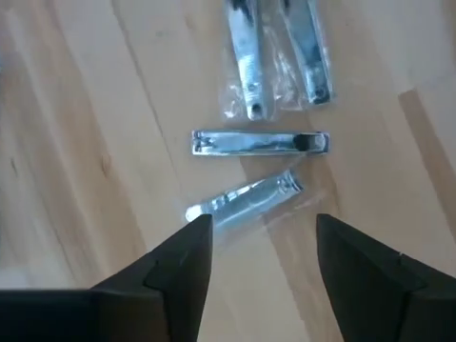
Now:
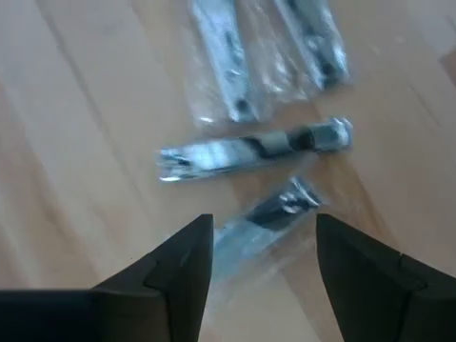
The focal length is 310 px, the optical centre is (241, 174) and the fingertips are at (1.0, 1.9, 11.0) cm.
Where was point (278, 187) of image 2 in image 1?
[275, 172]
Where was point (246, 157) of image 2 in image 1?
[255, 148]
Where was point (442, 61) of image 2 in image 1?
[399, 97]
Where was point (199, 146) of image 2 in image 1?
[223, 133]
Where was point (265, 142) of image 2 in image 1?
[269, 138]
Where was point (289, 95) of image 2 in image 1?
[290, 106]
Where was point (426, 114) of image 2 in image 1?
[383, 135]
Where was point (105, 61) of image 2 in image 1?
[160, 59]
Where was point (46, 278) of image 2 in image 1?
[95, 215]
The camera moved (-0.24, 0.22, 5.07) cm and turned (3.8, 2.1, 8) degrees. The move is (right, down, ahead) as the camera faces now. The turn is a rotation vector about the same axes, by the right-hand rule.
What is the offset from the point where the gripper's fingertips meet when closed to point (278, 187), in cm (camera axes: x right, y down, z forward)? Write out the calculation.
In image 1: (275, 172)
Lens distortion: small
Without the rotation = (275, 172) rotated by (-3.8, -2.1, -8) degrees = (264, 189)
Shift in x = 264 - 278 = -14 px
Pixels from centre = 264 - 241 = 23 px
Depth = (focal length * move right - pixels from centre * move ahead) / shift = (310 * (-0.24) - 23 * 5.07) / (-14) = (-74.4 - 116.61) / (-14) = -191.01 / (-14) = 13.6 cm
Right of the camera = (x - centre x) * depth / focal length = (278 - 241) * 13.6 / 310 = 1.6 cm
Down from the camera = (y - centre y) * depth / focal length = (187 - 174) * 13.6 / 310 = 0.6 cm
Offset = (right, down, depth) - fingertips = (1.6, 0.6, 13.6) - (1.0, 1.9, 11.0) = (0.6, -1.3, 2.6) cm
Would closing now pinch that exact spot? no
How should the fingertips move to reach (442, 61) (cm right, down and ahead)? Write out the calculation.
In image 1: (399, 97)
Lens distortion: small
Without the rotation = (399, 97) rotated by (-3.8, -2.1, -8) degrees = (372, 100)
Shift in x = 372 - 442 = -70 px
Pixels from centre = 372 - 241 = 131 px
Depth = (focal length * move right - pixels from centre * move ahead) / shift = (310 * (-0.24) - 131 * 5.07) / (-70) = (-74.4 - 664.17) / (-70) = -738.57 / (-70) = 10.6 cm
Right of the camera = (x - centre x) * depth / focal length = (442 - 241) * 10.6 / 310 = 6.9 cm
Down from the camera = (y - centre y) * depth / focal length = (61 - 174) * 10.6 / 310 = -3.9 cm
Offset = (right, down, depth) - fingertips = (6.9, -3.9, 10.6) - (1.0, 1.9, 11.0) = (5.9, -5.8, -0.4) cm
Would closing now pinch that exact spot? no
